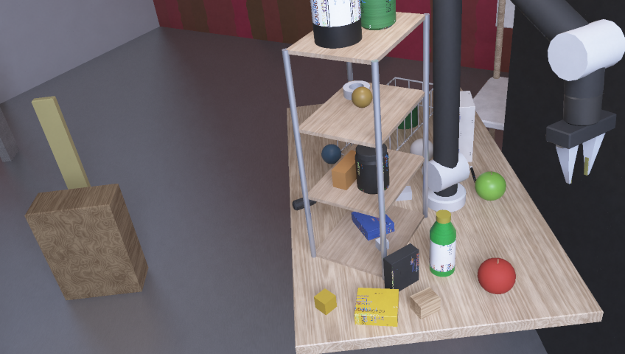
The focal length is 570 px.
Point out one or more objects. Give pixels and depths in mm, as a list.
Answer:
- box (402,268): 1163 mm
- ball (362,96): 1142 mm

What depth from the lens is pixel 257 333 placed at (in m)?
2.09

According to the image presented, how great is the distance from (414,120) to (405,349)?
2.600 feet

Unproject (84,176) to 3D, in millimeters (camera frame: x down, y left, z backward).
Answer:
(-2, 1089, -2732)

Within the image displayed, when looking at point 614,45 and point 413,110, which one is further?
point 413,110

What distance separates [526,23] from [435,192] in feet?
2.28

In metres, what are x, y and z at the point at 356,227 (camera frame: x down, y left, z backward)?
(0.121, -0.105, -1.370)

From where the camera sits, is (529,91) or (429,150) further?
(529,91)

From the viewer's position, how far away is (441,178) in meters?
1.33

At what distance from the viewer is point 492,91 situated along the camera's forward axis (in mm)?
2470

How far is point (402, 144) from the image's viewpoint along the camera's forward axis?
5.458 feet

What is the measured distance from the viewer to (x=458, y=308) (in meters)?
1.14

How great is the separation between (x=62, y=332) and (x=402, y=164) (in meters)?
1.61

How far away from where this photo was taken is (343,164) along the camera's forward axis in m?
1.22

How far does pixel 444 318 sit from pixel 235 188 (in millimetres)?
1888

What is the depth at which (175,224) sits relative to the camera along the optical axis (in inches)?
105.77

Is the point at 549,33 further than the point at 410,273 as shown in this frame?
No

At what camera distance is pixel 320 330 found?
113.1cm
